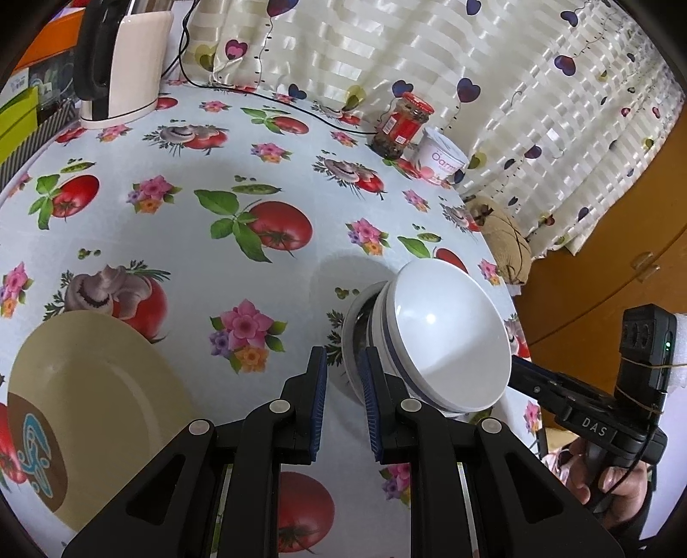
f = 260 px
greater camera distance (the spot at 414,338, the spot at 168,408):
The spot at 414,338.
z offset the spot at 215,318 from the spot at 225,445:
11.7 cm.
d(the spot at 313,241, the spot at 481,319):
17.4 cm.
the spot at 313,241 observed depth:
26.2 cm.
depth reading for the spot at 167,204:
20.6 cm.
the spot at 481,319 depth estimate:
18.5 cm.
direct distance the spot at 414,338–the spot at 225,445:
14.8 cm.
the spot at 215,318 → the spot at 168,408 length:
7.7 cm.
